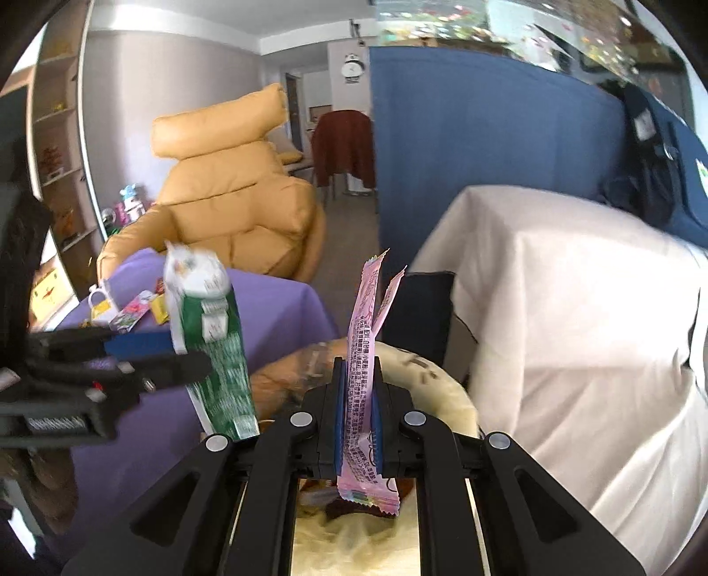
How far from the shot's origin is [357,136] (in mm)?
1782

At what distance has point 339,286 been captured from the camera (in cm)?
151.1

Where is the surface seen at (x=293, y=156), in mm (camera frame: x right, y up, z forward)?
(-598, 1380, 2371)

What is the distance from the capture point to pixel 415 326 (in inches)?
26.01

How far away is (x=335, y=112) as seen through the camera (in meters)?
1.722

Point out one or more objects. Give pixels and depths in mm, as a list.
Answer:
- carton [212, 336]: 136 mm

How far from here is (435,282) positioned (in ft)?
1.891

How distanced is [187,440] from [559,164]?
735mm

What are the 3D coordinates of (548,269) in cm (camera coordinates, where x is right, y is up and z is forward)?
(21.2, 3.2, 24.5)

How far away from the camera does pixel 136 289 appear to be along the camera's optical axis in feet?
1.500

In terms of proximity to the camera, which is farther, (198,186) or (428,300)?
(198,186)

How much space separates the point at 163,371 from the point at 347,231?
208.4 cm

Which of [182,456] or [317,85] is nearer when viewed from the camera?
[182,456]

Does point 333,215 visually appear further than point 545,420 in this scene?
Yes

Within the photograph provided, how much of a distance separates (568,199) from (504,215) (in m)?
0.185

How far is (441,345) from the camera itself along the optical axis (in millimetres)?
679

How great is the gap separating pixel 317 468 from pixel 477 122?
20.79 inches

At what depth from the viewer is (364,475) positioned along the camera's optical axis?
0.311 ft
